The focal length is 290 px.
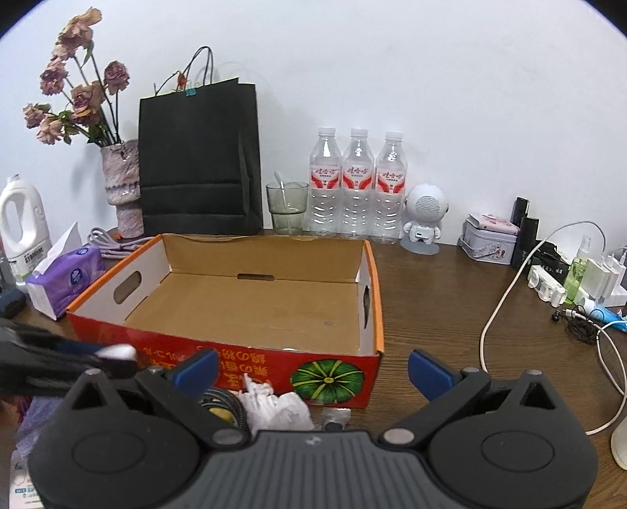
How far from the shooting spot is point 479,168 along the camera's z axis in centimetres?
50.9

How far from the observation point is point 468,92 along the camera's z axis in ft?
1.43

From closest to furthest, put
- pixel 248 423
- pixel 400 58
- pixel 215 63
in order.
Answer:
pixel 248 423 → pixel 400 58 → pixel 215 63

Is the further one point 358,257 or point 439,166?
point 439,166

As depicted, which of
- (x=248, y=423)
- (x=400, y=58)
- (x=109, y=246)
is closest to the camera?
(x=248, y=423)

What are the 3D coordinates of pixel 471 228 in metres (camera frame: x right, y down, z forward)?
(0.322, -0.110, 0.535)

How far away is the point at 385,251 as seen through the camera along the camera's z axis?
0.55 metres

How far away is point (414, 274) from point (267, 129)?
41.8cm

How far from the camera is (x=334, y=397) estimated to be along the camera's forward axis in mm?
235

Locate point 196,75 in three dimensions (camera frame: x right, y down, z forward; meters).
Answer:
(-0.269, -0.468, 0.499)

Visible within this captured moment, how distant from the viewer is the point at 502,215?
0.55 meters

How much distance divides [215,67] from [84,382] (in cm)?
67.8

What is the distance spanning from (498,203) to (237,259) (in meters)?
0.55

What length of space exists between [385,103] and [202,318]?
50.7 cm

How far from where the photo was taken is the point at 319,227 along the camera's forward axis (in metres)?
0.61

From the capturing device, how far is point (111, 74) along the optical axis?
0.35m

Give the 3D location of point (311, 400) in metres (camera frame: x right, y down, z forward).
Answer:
(-0.003, 0.104, 0.241)

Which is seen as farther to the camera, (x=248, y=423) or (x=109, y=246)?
(x=109, y=246)

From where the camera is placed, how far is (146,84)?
51.6cm

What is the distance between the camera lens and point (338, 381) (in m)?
0.22

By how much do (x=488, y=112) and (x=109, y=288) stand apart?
72.8 centimetres

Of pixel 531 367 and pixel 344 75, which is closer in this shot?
pixel 531 367

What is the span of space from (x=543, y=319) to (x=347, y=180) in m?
0.43
